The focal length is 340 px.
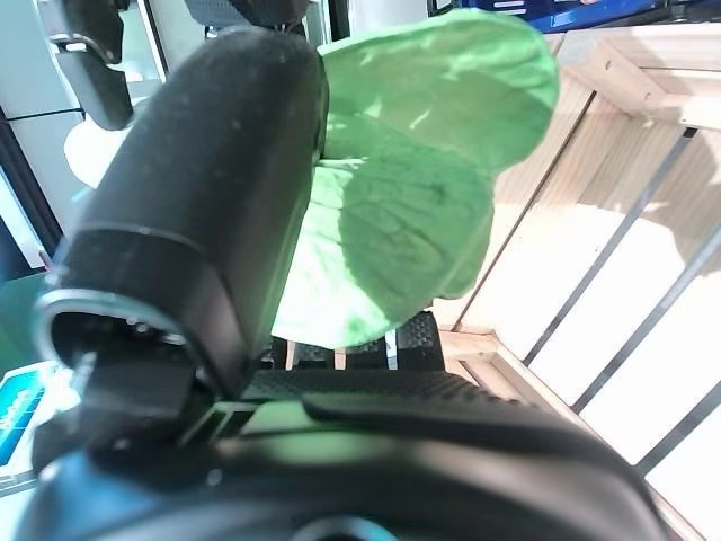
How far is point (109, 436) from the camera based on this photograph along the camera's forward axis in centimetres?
5.0

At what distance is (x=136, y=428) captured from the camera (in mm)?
50

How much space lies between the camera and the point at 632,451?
1.040 feet
